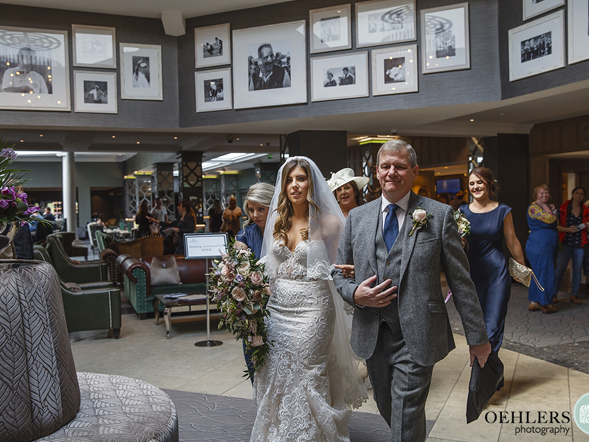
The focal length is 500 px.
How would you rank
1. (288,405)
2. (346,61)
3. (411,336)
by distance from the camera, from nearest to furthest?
(411,336)
(288,405)
(346,61)

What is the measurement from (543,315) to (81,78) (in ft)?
28.1

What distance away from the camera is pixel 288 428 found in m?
3.00

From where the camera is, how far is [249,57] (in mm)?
9015

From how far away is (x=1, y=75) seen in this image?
28.2 ft

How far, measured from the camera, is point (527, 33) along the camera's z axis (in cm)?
733

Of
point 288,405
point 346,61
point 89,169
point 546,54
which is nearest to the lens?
point 288,405

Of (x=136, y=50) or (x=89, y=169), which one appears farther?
(x=89, y=169)

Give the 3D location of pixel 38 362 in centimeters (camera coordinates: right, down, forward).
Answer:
(-98, 54, 193)

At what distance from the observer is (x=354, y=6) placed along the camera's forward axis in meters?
8.41

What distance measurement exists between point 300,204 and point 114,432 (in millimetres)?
1893

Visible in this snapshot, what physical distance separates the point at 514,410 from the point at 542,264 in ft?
13.9

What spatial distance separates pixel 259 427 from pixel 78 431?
1433mm

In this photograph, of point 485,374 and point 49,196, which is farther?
point 49,196

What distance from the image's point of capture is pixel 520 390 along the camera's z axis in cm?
443

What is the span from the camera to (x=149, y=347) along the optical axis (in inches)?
251

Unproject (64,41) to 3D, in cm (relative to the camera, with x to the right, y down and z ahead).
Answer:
(-403, -315, 887)

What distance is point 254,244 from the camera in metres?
3.83

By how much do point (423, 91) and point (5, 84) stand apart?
701 centimetres

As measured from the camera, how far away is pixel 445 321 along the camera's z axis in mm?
2518

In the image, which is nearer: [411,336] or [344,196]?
[411,336]

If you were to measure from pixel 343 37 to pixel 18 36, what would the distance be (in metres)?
5.57

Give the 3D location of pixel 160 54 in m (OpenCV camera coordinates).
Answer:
(-2.48, -3.07, 9.31)
